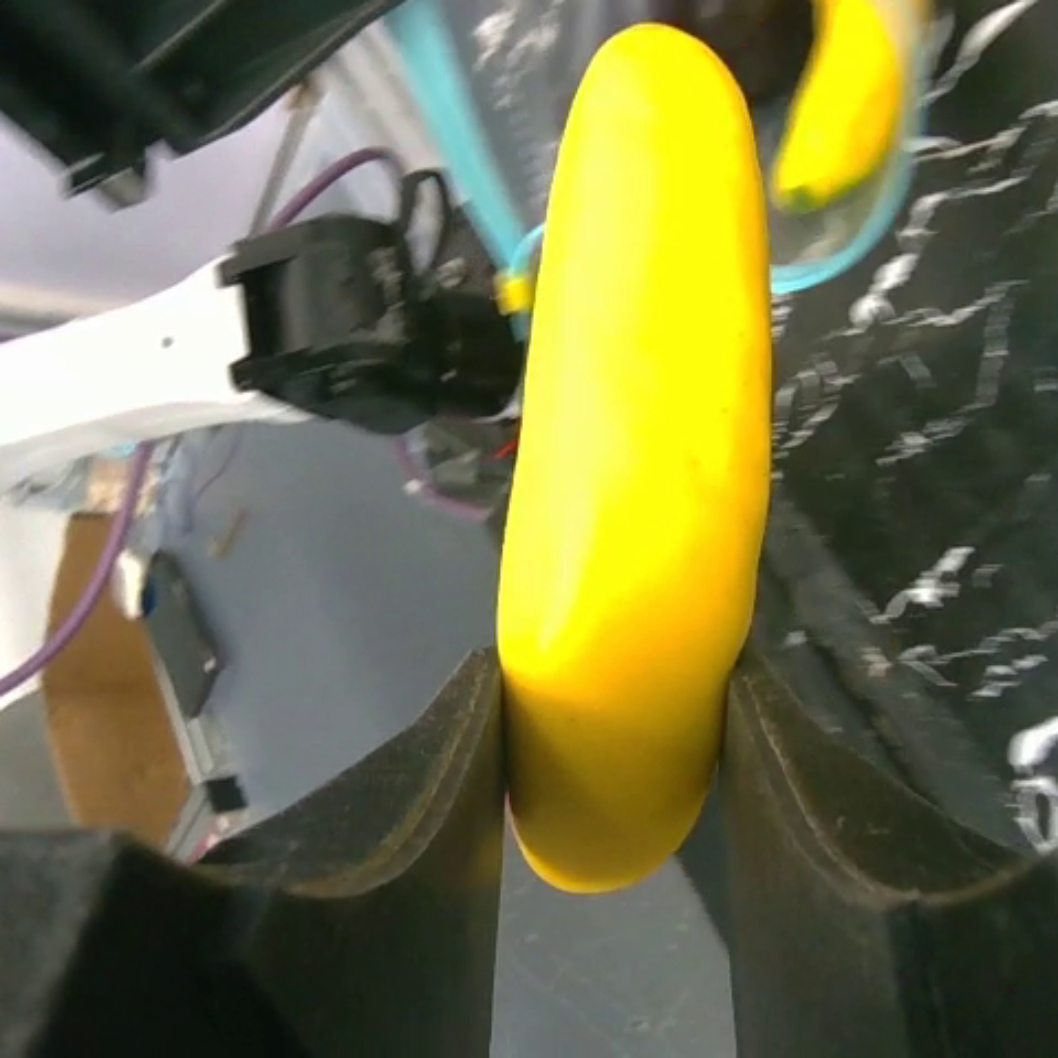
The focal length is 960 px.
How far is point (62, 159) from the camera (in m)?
0.212
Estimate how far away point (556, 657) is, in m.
0.122
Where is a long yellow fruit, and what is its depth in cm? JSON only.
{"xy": [640, 472], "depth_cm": 12.5}
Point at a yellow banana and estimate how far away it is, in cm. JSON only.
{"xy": [840, 142], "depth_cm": 26.9}
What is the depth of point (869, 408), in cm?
36.2
